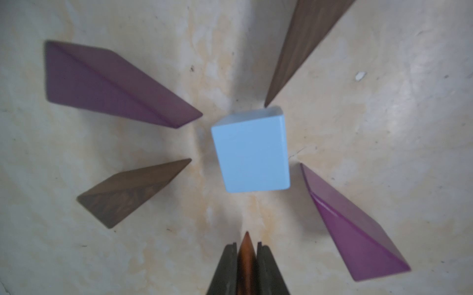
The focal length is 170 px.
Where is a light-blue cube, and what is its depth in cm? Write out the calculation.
Position in the image: (248, 134)
Endpoints: (216, 153), (286, 147)
Apparent size = √((286 − 216)² + (153 − 147)²) = 70 px
Physical size ≈ 2.8 cm
Depth = focal length × physical size / apparent size = 170 × 2.8 / 70 = 6.8 cm
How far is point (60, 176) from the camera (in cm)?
12.8
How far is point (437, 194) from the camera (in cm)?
9.0
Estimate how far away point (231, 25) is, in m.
0.075
